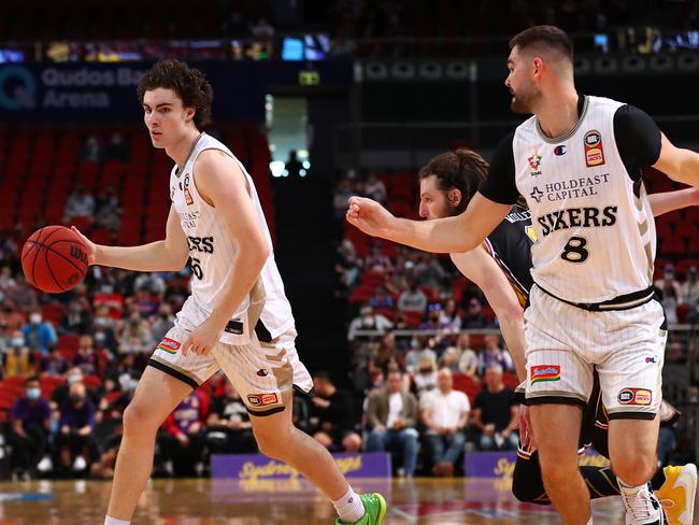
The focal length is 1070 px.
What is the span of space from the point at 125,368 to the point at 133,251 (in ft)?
26.6

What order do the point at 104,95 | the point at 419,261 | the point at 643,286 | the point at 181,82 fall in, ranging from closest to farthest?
the point at 643,286 → the point at 181,82 → the point at 419,261 → the point at 104,95

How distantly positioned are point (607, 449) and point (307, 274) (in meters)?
14.8

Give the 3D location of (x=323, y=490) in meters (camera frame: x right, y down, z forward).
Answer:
(-0.14, 1.21, 5.69)

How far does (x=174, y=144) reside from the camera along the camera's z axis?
545 cm

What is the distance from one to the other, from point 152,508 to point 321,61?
13958mm

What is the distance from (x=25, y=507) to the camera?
8898mm

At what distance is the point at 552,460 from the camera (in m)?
4.42

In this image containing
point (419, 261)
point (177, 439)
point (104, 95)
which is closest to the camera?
point (177, 439)

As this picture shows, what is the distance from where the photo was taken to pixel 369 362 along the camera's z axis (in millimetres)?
14406

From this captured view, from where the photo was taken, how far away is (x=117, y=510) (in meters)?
5.20

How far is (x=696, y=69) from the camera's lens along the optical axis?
22.1 metres

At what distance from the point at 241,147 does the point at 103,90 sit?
2.99 meters

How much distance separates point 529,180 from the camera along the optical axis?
455 cm

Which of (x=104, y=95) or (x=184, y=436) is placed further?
(x=104, y=95)

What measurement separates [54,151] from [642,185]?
19728 millimetres

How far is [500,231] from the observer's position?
552 cm

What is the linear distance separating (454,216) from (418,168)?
16999 mm

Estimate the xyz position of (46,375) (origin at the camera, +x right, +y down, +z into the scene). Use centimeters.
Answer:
(-398, 149, 1405)

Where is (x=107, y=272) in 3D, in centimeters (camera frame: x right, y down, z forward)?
(-399, 17, 1758)

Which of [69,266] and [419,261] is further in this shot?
[419,261]

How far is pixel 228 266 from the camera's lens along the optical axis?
5.40 metres

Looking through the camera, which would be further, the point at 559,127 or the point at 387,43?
the point at 387,43
